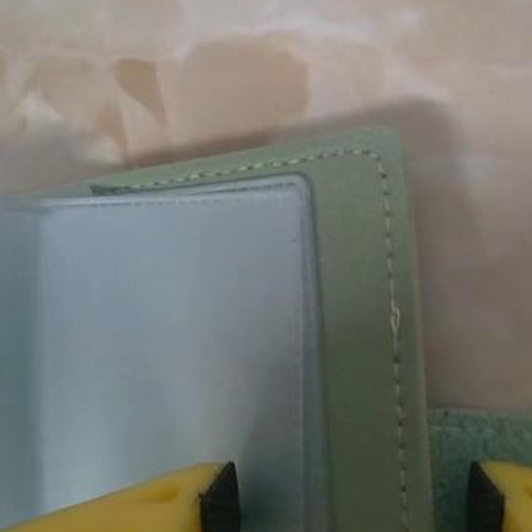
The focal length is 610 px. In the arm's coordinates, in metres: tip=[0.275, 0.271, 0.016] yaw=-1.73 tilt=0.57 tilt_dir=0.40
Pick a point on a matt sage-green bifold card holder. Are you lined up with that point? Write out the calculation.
Matt sage-green bifold card holder: at (82, 341)
Going straight down, the gripper lands at: (353, 493)
Error right in the picture ≈ -0.049 m
Error up in the picture ≈ 0.022 m
Picture right, in the arm's axes = (cos(yaw), sin(yaw)) = (cos(-1.73), sin(-1.73)) = (-0.159, -0.987)
Picture up, in the arm's axes = (-sin(yaw), cos(yaw)) = (0.987, -0.159)
Move = error right × picture right + error up × picture up = -0.049 × (-0.159, -0.987) + 0.022 × (0.987, -0.159) = (0.030, 0.045) m
Target = tip + move = (0.275, 0.271) + (0.030, 0.045) = (0.305, 0.316) m
Distance to move = √(0.030² + 0.045²) = 0.054 m
Lined up (within 0.02 m)? 0.054 ≥ 0.02, so no
